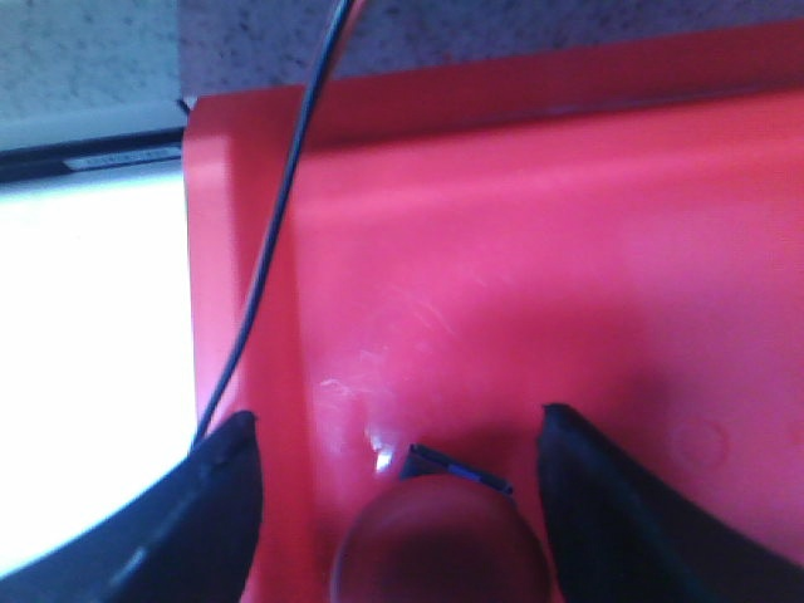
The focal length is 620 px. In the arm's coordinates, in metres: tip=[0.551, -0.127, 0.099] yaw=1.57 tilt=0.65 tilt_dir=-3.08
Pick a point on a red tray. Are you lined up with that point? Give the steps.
Red tray: pixel (490, 258)
Where the gripper would land if lowered straight down: (424, 460)
Offset right in the picture ≈ 0.023 m
Offset up in the picture ≈ 0.061 m
Picture right, in the arm's axes = (cos(yaw), sin(yaw)) = (cos(1.57), sin(1.57)) = (0.001, 1.000)
Picture up, in the arm's axes = (-sin(yaw), cos(yaw)) = (-1.000, 0.001)
Move = offset right × picture right + offset up × picture up = 0.023 × (0.001, 1.000) + 0.061 × (-1.000, 0.001) = (-0.061, 0.023) m
Target = tip + move = (0.551, -0.127) + (-0.061, 0.023) = (0.490, -0.104) m
Length of the move = √((-0.061)² + 0.023²) = 0.065 m
Lined up (within 0.02 m)? 0.065 ≥ 0.02, so no
